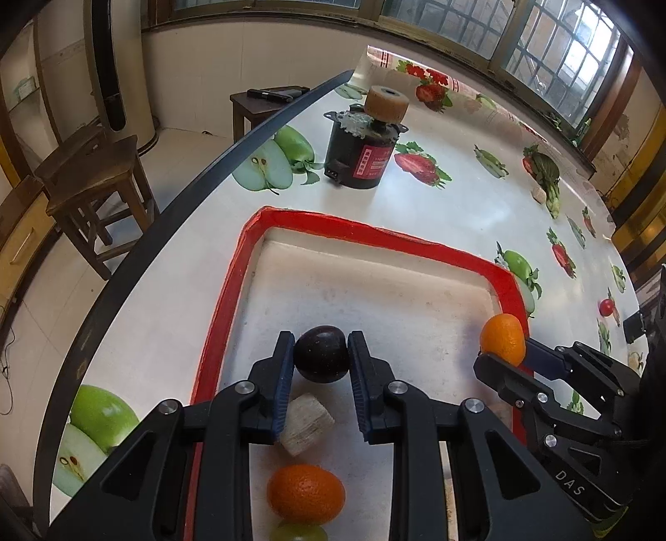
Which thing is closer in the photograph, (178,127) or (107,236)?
(107,236)

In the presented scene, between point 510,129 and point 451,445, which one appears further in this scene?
point 510,129

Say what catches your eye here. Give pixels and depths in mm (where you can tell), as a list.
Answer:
- green grape (297, 532)
- red-rimmed tray (374, 234): 158 mm
- small red fruit (607, 307)
- beige roller (386, 105): 158 mm
- dark plum (321, 352): 112 mm

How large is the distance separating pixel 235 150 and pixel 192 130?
1749mm

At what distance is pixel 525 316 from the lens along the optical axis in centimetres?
14.7

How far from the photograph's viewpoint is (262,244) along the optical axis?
168 mm

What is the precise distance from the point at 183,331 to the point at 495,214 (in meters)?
0.335

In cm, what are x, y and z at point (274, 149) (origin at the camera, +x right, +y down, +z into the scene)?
(-3.9, -10.7, 20.1)

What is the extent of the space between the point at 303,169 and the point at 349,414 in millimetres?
197

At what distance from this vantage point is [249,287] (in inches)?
6.00

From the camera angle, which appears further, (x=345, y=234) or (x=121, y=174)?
(x=121, y=174)

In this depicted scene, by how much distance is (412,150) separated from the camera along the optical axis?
0.286 meters

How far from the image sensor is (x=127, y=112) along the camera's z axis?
1.000 m

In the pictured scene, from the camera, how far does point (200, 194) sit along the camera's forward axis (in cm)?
16.5

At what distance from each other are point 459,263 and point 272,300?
134 millimetres

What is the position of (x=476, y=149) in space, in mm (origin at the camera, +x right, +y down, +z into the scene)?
(274, -217, 350)

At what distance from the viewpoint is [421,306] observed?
0.167 m

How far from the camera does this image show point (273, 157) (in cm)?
20.0
